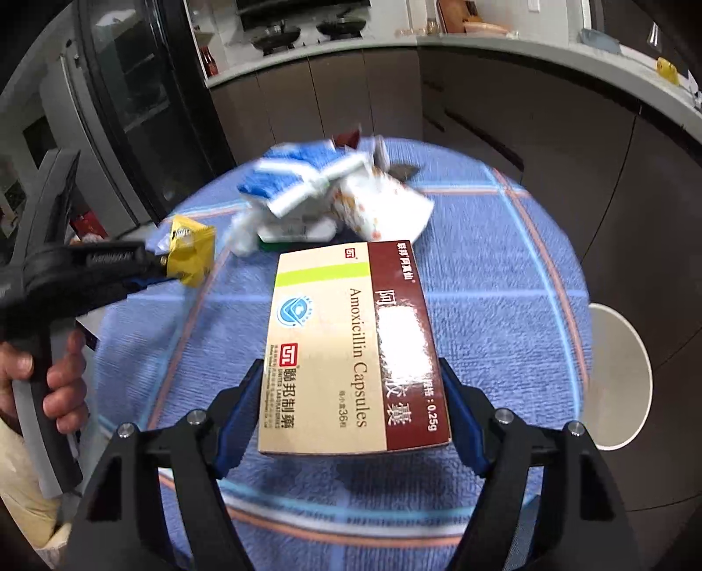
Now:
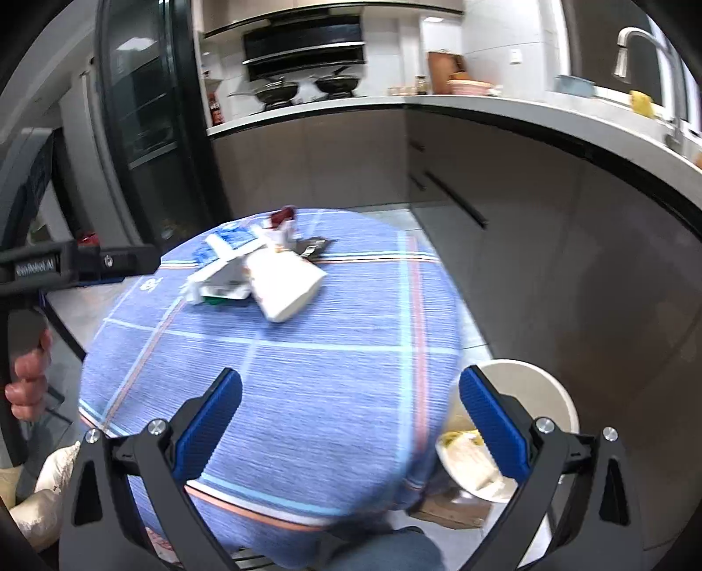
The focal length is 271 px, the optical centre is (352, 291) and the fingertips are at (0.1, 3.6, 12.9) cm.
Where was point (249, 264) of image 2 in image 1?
[350, 187]
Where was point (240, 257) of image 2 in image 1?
[330, 179]
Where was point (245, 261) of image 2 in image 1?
[343, 183]
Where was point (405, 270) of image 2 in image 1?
[509, 202]
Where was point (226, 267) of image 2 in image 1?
[307, 192]
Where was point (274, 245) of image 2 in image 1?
[371, 165]
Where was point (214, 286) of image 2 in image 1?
[280, 224]
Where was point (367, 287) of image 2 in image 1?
[479, 221]
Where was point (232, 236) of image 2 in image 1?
[308, 156]
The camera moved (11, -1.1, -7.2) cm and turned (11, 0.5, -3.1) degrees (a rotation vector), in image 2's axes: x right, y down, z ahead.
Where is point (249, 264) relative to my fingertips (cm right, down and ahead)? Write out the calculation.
In image 1: (350, 187)
Lens distortion: small
Corrected for the turn = (350, 187) rotated by (-11, -0.5, 3.1) degrees = (352, 243)
Shift in x = 352 − 249 = 103 px
Pixels from centre = 352 − 352 = 0 px
Depth = (focal length × move right − pixels from centre × move ahead) ÷ shift = (271 × 11 − 0 × (-7.2)) ÷ 103 = (2981 − 0) ÷ 103 = 2981 ÷ 103 = 28.9 cm
Right of the camera ≈ -11.6 cm
Down from the camera ≈ -3.0 cm
Offset = (right, down, depth) − fingertips = (-11.6, -3.0, 28.9) − (0.1, 3.6, 12.9) = (-11.7, -6.6, 16.0) cm
Between the fingers? no
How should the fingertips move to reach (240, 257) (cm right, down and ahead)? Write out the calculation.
In image 1: (330, 179)
Lens distortion: too large to triangulate
Estimated depth ≈ 27.8 cm
Right of the camera ≈ -12.3 cm
Down from the camera ≈ -3.8 cm
Offset = (right, down, depth) − fingertips = (-12.3, -3.8, 27.8) − (0.1, 3.6, 12.9) = (-12.4, -7.4, 14.9) cm
Between the fingers? no
